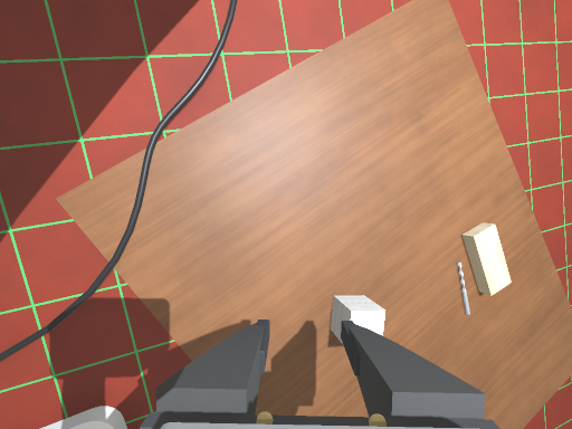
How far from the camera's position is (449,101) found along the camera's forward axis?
21.0 centimetres

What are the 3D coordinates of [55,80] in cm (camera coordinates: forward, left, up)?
(14.1, 13.5, 7.8)

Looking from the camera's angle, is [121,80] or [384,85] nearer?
[121,80]

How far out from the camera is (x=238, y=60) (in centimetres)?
16.6

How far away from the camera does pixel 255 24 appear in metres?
0.167

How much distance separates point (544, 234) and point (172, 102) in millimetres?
370

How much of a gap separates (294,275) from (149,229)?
0.348ft

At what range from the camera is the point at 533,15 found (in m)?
0.229

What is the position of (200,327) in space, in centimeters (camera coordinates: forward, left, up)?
(16.9, 6.0, -8.0)

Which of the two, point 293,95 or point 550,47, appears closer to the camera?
point 293,95

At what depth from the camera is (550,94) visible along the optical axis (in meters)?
0.241

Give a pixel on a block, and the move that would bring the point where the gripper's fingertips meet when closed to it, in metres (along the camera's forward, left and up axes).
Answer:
[356, 313], offset (0.025, -0.038, -0.001)

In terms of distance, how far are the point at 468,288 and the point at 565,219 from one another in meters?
0.146

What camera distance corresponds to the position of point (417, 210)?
0.684ft

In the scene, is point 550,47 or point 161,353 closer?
point 161,353

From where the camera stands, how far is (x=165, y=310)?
16.3 cm

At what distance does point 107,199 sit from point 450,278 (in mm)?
282

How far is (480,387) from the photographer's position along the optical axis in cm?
24.1
